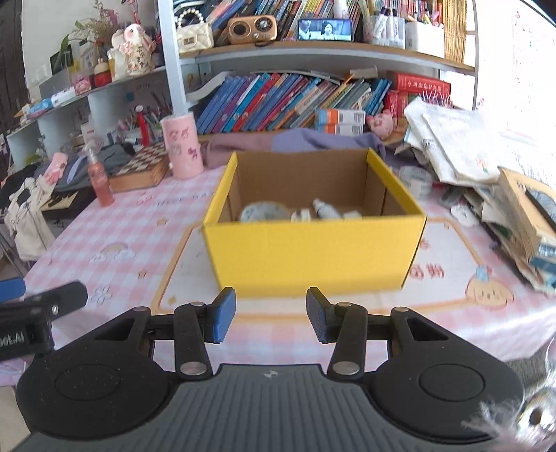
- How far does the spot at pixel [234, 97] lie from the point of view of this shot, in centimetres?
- 74.9 centimetres.
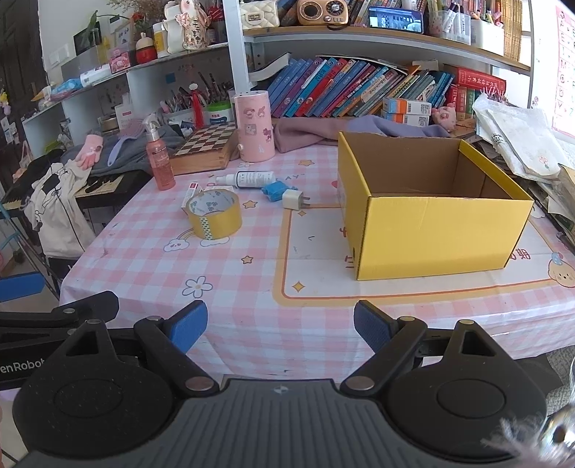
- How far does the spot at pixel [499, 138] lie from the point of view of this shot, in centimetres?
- 48.4 centimetres.
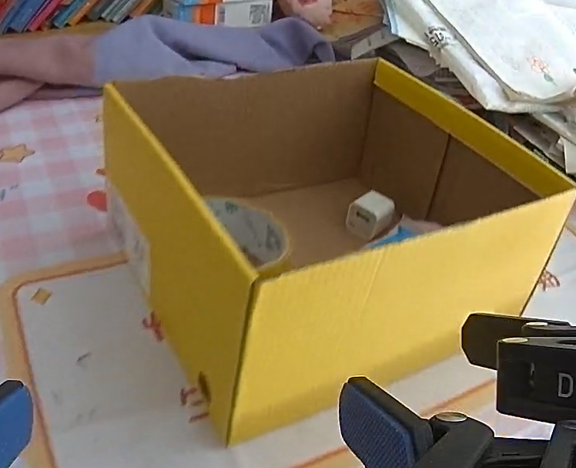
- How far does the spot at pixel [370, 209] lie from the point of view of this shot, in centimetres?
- 45.2 centimetres.
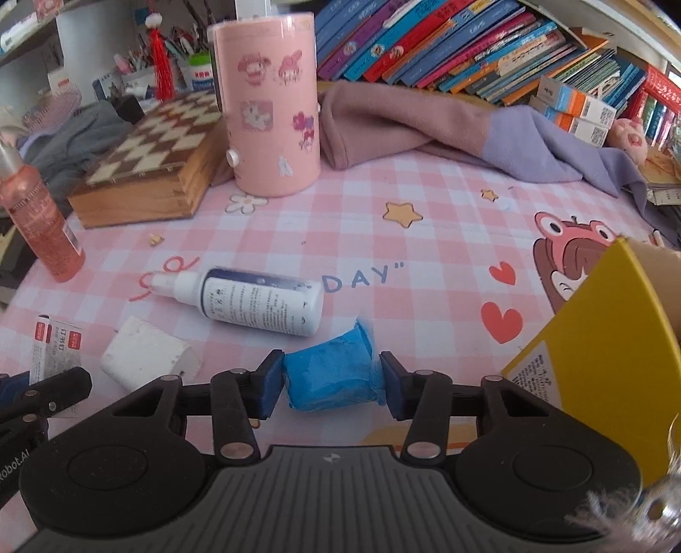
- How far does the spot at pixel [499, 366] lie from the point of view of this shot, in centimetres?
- 17.9 centimetres.
